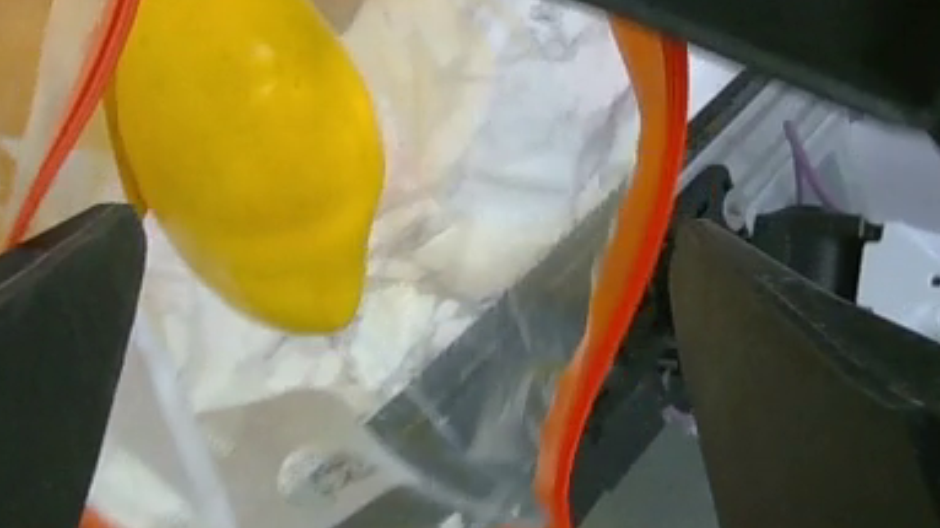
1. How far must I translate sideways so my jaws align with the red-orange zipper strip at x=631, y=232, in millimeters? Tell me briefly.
43 millimetres right.
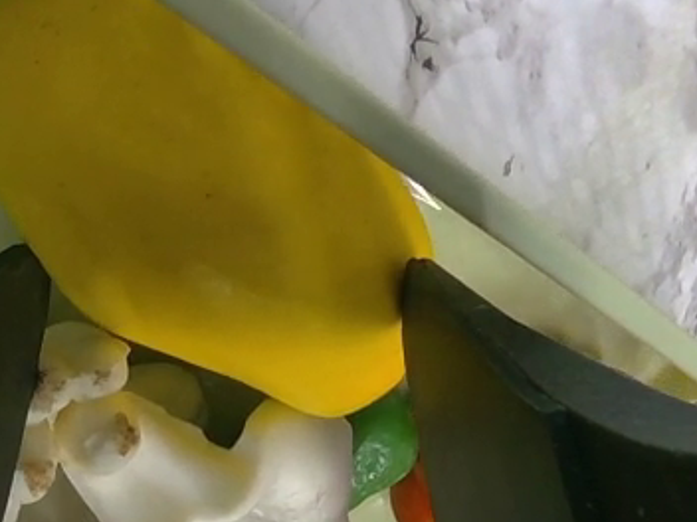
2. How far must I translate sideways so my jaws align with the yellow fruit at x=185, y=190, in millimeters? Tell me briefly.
5 millimetres left.
